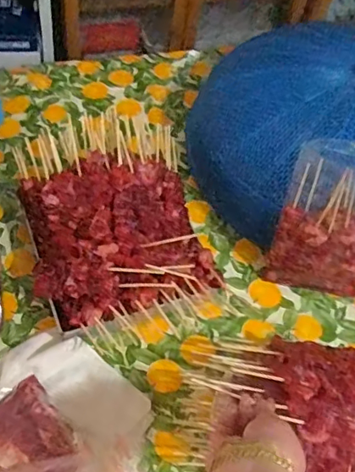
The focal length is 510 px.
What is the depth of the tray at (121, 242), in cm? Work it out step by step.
Edges: (67, 122), (145, 343)
Physical size ≈ 33.8 cm
Size in the image = √((145 − 67)² + (343 − 122)²) = 234 px
Depth = focal length × physical size / size in the image = 510 × 33.8 / 234 = 73.7 cm
